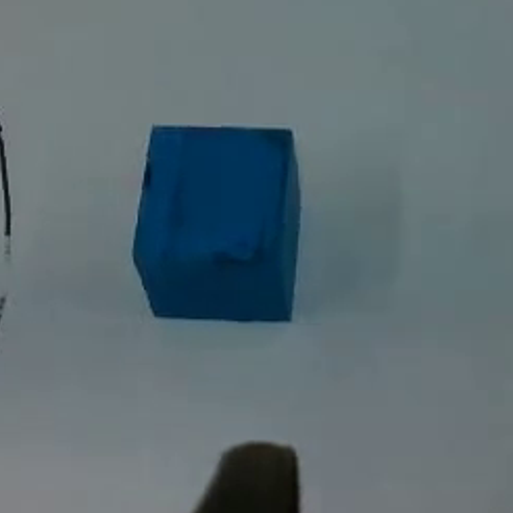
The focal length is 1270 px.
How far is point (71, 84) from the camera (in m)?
0.511
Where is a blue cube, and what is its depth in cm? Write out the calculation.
Location: (215, 220)
Opposite edges: (215, 319), (219, 127)
Apparent size = √((219 − 215)² + (319 − 127)²) = 192 px
Actual size ≈ 6.8 cm
Depth = focal length × actual size ÷ apparent size = 1270 × 6.8 ÷ 192 = 45.0 cm
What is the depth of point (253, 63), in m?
0.508
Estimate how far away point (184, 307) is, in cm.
44.4
